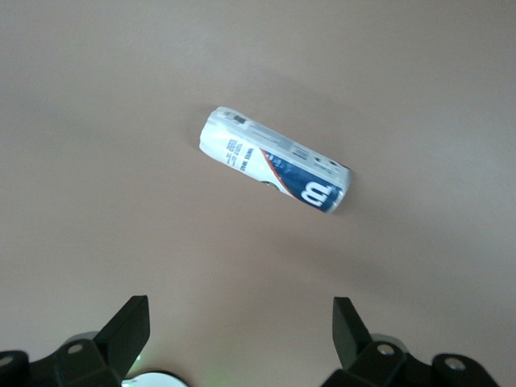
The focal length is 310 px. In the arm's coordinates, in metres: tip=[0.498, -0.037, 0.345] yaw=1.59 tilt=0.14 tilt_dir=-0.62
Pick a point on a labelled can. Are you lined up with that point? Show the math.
Labelled can: pixel (234, 139)
Spot straight below the gripper: (272, 192)
Gap right in the picture ≈ -0.047 m
Gap up in the picture ≈ 0.087 m
Picture right, in the arm's axes = (cos(yaw), sin(yaw)) = (cos(1.59), sin(1.59)) = (-0.019, 1.000)
Picture up, in the arm's axes = (-sin(yaw), cos(yaw)) = (-1.000, -0.019)
Move = gap right · picture right + gap up · picture up = -0.047 · (-0.019, 1.000) + 0.087 · (-1.000, -0.019) = (-0.086, -0.049) m
New position = tip + move = (0.498, -0.037) + (-0.086, -0.049) = (0.412, -0.086) m
Length of the move = √((-0.086)² + (-0.049)²) = 0.099 m
Lined up (within 0.02 m)? 0.099 ≥ 0.02, so no
